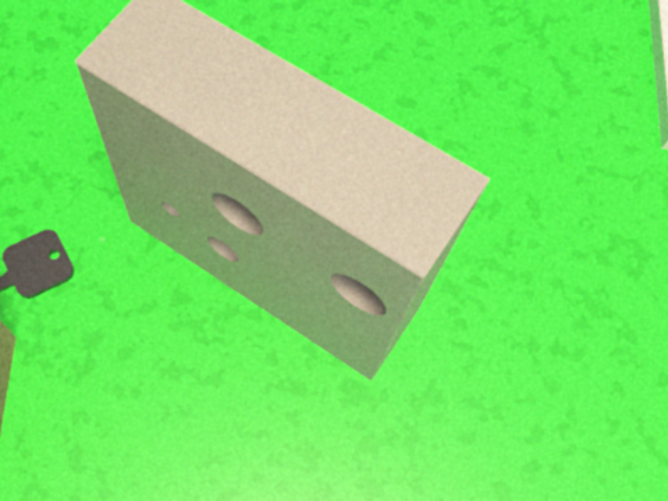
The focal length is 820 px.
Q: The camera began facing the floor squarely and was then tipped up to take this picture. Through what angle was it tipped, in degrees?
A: Around 24°
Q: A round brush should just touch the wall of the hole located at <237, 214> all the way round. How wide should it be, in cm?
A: Around 2 centimetres
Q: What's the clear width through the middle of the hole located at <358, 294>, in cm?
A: Around 2 centimetres
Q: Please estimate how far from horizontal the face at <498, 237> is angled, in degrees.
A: Around 0°
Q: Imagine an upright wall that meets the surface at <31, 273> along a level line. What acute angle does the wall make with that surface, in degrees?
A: Around 90°
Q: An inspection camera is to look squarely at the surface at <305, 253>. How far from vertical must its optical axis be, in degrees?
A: Around 90°
